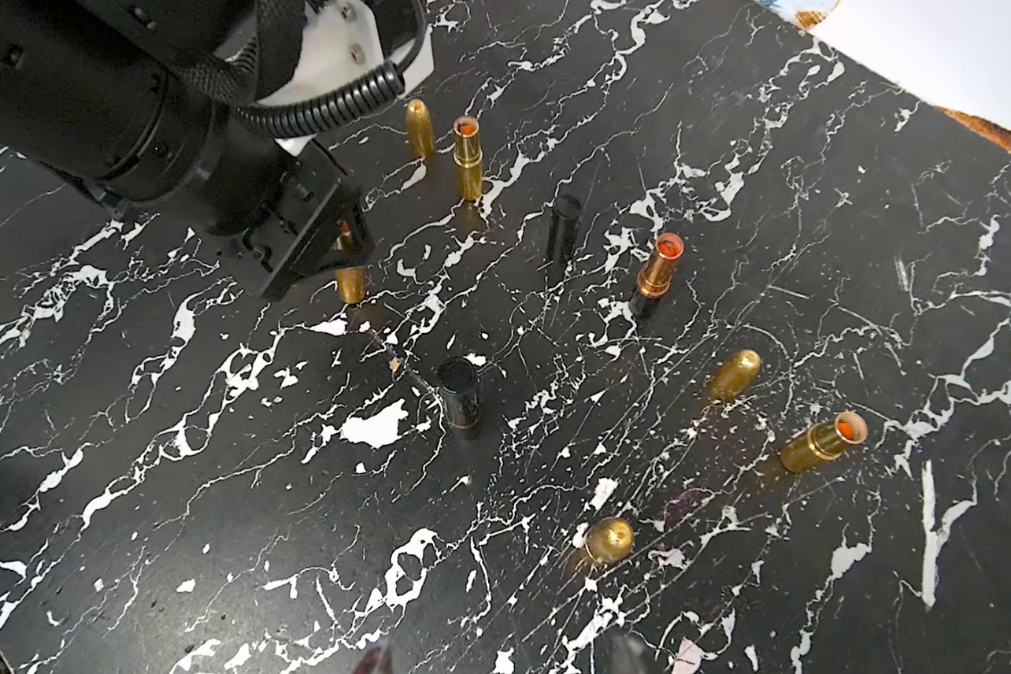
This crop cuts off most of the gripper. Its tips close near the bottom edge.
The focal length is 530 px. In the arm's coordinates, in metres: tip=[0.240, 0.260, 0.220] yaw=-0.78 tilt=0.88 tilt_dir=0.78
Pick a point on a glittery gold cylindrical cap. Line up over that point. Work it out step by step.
Glittery gold cylindrical cap: pixel (733, 376)
Going straight down, the gripper lands at: (507, 641)
Gap right in the image ≈ 0.136 m
Gap up in the image ≈ 0.136 m
Image right, in the arm's axes = (cos(yaw), sin(yaw)) = (cos(-0.78), sin(-0.78)) = (0.711, -0.703)
Image up, in the arm's axes = (-sin(yaw), cos(yaw)) = (0.703, 0.711)
Move = gap right · image right + gap up · image up = 0.136 · (0.711, -0.703) + 0.136 · (0.703, 0.711) = (0.192, 0.001) m
New position = tip + move = (0.240, 0.260) + (0.192, 0.001) = (0.432, 0.261) m
Distance to move = √(0.192² + 0.001²) = 0.192 m
Lined up already (within 0.02 m)? 0.192 ≥ 0.02, so no
